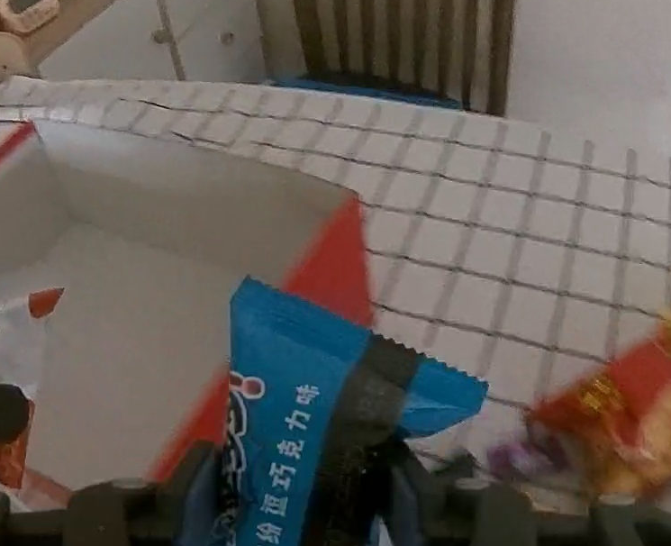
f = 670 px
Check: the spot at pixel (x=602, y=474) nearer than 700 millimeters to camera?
Yep.
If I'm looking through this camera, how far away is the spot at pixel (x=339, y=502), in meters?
0.118 meters.
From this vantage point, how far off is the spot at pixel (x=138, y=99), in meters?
0.641 meters.
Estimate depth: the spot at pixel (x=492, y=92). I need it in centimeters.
106.2 centimeters.
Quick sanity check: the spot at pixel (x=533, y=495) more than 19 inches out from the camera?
Nope.
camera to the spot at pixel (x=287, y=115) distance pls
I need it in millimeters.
590 millimeters.
